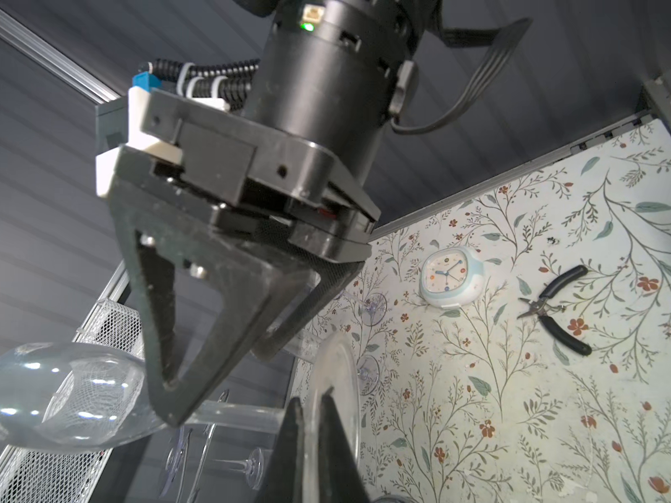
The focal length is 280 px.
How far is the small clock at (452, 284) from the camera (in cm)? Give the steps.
True span ≈ 9.9 cm
Edges: (452, 247), (452, 307)
Span in pixels = 307 - 247 = 60 px
Distance from the camera = focal length · true span / span in pixels = 280 · 9.9 / 60 = 46.2 cm
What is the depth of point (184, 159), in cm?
9.1
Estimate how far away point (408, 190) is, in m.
0.670
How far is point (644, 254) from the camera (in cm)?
32.7
